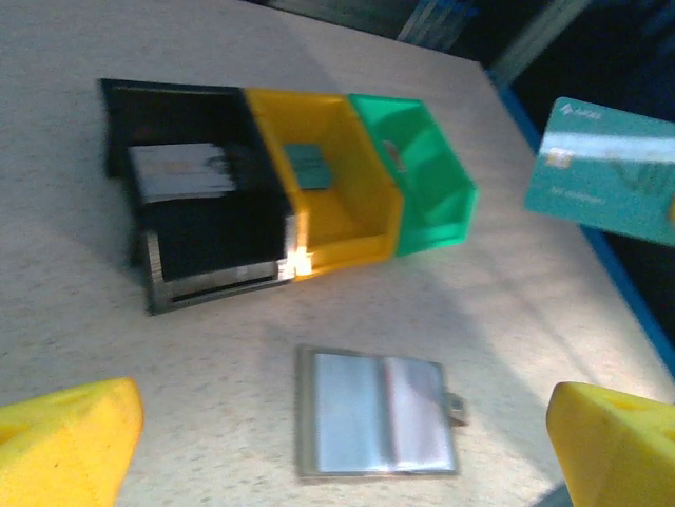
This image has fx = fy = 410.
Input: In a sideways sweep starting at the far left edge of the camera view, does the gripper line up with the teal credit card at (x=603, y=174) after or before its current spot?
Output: after
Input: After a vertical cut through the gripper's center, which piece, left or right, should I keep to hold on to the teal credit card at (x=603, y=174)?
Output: right
